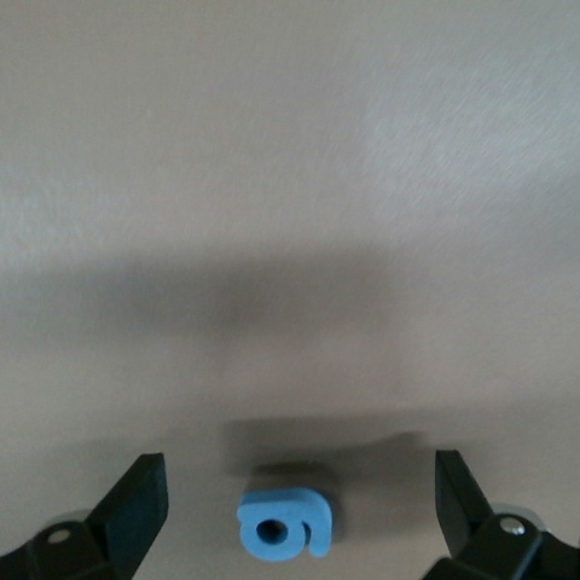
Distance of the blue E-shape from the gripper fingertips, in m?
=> 0.020 meters
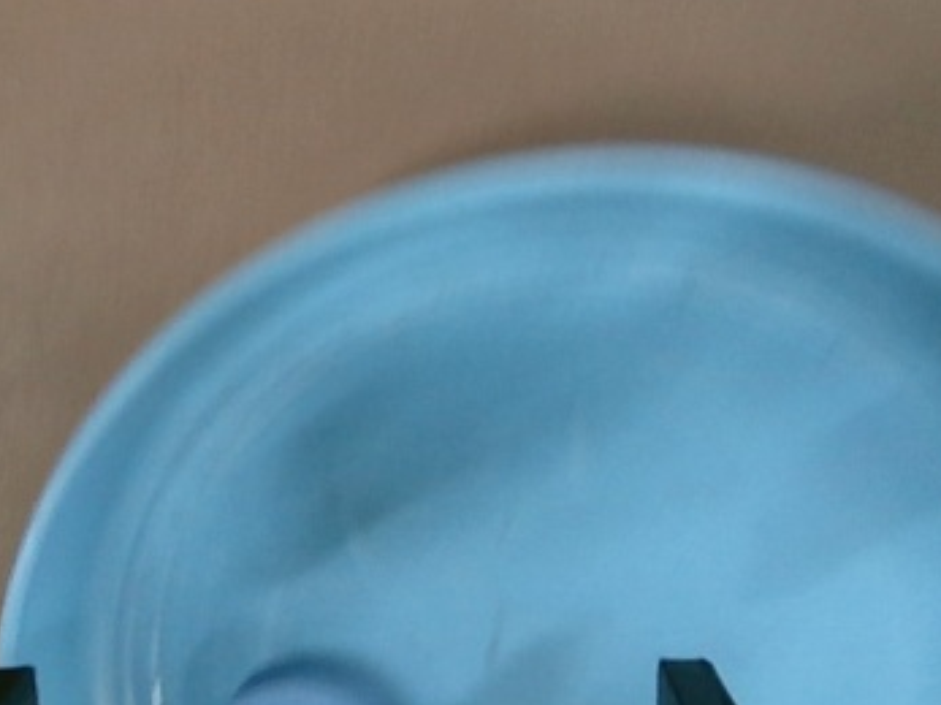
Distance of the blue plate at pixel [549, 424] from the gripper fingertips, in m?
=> 0.053 meters
